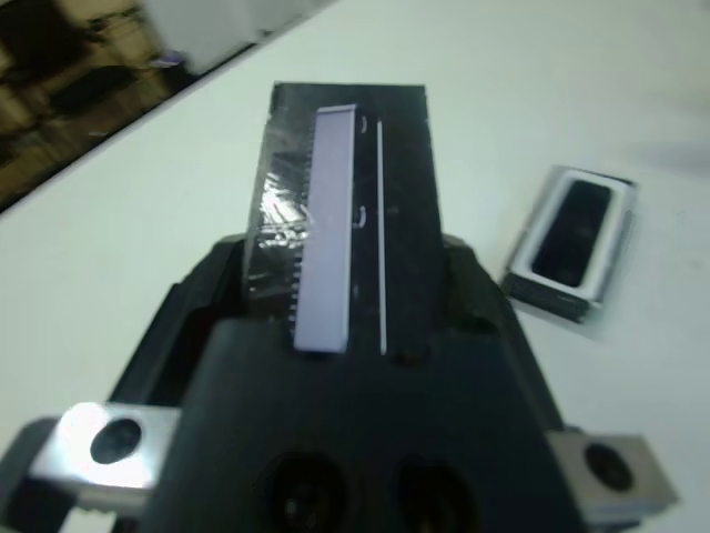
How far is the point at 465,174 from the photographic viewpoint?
0.29m

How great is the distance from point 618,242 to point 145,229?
1.347ft

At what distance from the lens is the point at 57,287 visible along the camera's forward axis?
330 mm

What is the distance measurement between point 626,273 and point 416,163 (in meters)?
0.18

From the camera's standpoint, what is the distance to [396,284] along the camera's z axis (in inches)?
3.28

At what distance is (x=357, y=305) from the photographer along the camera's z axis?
0.08 m

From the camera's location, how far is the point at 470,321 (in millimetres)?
77

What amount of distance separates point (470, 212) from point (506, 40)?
0.32m

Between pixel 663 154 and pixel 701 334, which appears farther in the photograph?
pixel 663 154

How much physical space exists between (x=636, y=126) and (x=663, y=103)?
0.05 m

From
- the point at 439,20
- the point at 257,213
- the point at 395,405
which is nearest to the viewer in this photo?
the point at 395,405

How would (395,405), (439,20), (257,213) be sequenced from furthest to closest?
1. (439,20)
2. (257,213)
3. (395,405)

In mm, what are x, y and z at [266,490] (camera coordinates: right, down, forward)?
(-9, 29, 43)

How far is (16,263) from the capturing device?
373mm

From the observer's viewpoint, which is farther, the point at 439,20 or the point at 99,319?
the point at 439,20

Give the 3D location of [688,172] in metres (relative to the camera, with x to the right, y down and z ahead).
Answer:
(0.258, -0.071, 0.231)

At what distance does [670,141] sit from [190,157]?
496mm

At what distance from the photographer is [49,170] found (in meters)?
2.12

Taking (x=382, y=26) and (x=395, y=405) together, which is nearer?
(x=395, y=405)

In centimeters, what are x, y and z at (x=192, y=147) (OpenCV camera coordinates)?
(-19.8, -16.5, 44.3)

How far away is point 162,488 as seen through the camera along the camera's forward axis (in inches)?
1.72

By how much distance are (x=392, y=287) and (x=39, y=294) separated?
402 mm

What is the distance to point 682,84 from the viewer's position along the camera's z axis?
0.968 ft
